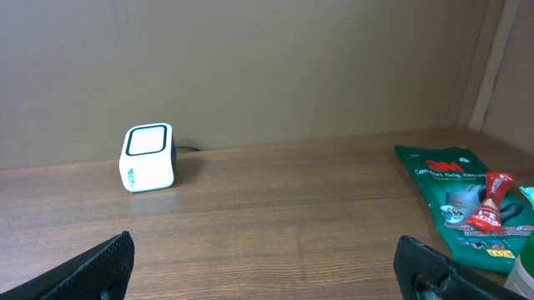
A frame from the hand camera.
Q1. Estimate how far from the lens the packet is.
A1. Somewhere near 0.398 m.

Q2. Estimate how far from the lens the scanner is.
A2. Somewhere near 0.482 m.

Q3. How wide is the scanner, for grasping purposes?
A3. roughly 0.095 m

